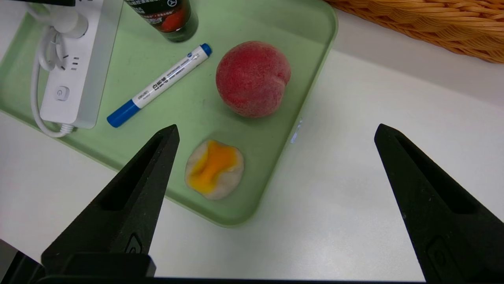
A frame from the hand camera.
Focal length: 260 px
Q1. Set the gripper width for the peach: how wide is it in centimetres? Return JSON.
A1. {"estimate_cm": 6.5}

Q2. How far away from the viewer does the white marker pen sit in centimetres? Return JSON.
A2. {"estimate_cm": 28.8}

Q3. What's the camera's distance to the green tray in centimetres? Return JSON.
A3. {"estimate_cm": 29.3}

